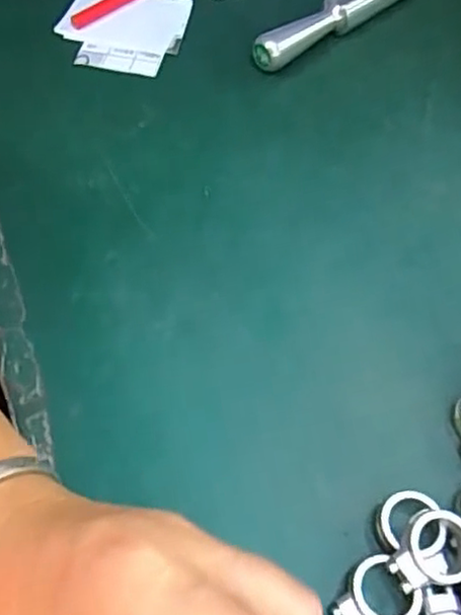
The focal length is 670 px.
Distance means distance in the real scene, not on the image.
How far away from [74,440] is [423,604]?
15.3 centimetres

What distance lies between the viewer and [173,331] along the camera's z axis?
32.3 centimetres

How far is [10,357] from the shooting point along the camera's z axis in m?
0.316

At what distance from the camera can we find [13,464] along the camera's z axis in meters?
0.231

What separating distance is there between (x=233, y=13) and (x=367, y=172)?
0.519ft

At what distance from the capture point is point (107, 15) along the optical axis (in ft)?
1.424

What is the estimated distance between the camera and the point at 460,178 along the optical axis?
0.372 meters

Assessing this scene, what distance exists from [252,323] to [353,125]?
14.3cm

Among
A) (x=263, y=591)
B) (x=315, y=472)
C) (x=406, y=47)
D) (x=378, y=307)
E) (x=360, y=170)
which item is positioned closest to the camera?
(x=263, y=591)

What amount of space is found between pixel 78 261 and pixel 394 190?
173 mm

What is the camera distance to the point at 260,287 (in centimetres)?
33.8

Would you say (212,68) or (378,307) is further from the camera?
(212,68)

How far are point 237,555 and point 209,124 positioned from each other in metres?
0.258

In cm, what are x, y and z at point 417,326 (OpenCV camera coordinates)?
(8.9, 0.8, 33.1)

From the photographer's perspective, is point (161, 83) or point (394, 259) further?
point (161, 83)

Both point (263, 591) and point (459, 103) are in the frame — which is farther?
point (459, 103)

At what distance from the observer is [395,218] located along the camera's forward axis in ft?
1.183

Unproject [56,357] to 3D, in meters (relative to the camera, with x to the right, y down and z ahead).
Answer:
(-0.083, 0.023, 0.316)

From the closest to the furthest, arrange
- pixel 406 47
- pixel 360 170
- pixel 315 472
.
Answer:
pixel 315 472 → pixel 360 170 → pixel 406 47

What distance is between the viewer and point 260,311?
331mm

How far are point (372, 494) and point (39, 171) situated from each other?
0.814 feet

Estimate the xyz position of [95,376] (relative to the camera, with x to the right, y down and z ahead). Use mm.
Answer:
(-63, 31, 310)

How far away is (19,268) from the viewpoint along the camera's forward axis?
0.343 m
